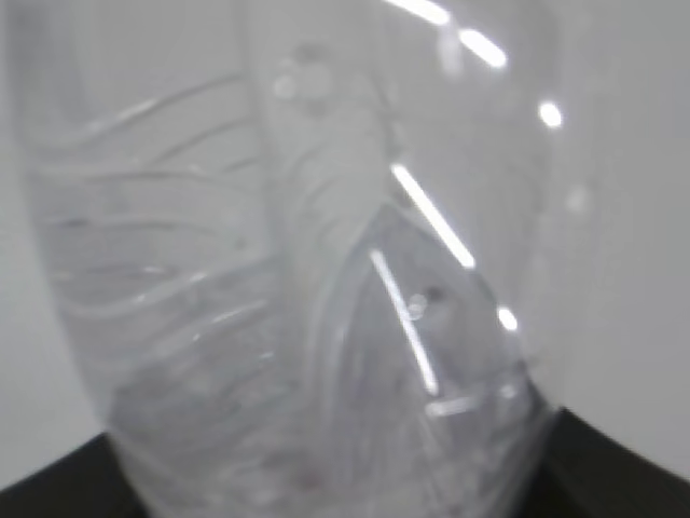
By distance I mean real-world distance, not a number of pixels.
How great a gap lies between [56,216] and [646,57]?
0.352 m

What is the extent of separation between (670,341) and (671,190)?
0.084 meters

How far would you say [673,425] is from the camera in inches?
10.98

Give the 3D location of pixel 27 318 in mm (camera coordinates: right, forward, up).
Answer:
(-176, 294, -44)

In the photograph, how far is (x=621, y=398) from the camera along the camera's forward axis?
0.939 ft

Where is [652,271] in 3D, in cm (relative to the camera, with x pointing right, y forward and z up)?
(17.0, 29.7, -1.8)

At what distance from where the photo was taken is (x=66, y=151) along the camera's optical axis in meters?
0.291

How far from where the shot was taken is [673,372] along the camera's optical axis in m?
0.282

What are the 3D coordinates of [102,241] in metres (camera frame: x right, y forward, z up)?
(-0.130, 0.283, -0.001)

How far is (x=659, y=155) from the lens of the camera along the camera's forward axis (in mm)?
308

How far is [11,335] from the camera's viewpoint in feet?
0.948

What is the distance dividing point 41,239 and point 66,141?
54 mm

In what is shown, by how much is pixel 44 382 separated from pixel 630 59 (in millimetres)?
390

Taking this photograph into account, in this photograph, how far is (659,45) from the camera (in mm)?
321

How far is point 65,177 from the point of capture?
288 millimetres

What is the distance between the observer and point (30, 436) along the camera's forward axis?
28.7 cm
